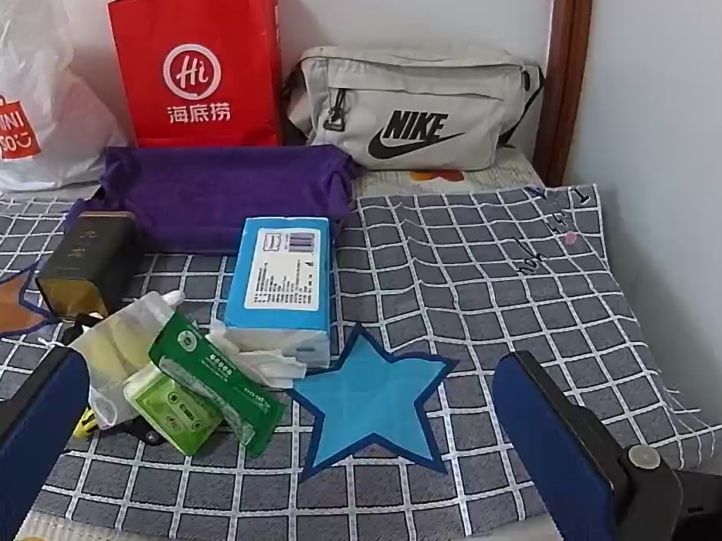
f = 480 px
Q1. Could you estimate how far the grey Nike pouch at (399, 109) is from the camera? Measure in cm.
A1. The distance between the lens and the grey Nike pouch at (399, 109) is 65 cm.

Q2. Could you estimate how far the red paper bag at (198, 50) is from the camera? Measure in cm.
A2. The distance between the lens and the red paper bag at (198, 50) is 63 cm.

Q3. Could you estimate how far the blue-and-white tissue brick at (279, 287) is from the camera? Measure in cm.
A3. The distance between the lens and the blue-and-white tissue brick at (279, 287) is 42 cm.

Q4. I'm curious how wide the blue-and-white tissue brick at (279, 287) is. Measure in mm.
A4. The real-world width of the blue-and-white tissue brick at (279, 287) is close to 89 mm.

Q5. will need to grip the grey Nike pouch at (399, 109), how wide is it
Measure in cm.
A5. From the image, the width of the grey Nike pouch at (399, 109) is estimated at 17 cm.

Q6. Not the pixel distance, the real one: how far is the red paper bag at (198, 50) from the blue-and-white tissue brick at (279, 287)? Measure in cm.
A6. Measured in 3D, the distance from the red paper bag at (198, 50) to the blue-and-white tissue brick at (279, 287) is 38 cm.

